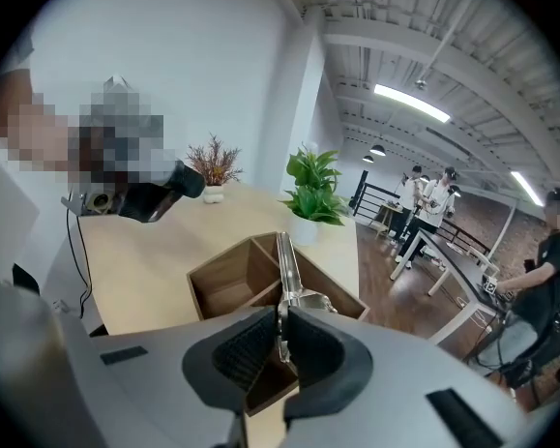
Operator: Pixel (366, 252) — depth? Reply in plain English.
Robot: The camera is separated from pixel (366, 252) by 205.1 cm.
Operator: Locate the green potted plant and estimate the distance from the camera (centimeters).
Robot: (313, 193), 38.3 cm
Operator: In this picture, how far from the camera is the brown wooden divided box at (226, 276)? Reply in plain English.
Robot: From the lens, the brown wooden divided box at (226, 276) is about 23.5 cm away.
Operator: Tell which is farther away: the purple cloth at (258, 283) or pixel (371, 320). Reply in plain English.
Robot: I can't see the purple cloth here.
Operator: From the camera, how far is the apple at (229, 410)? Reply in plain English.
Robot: There isn't an apple in this view.
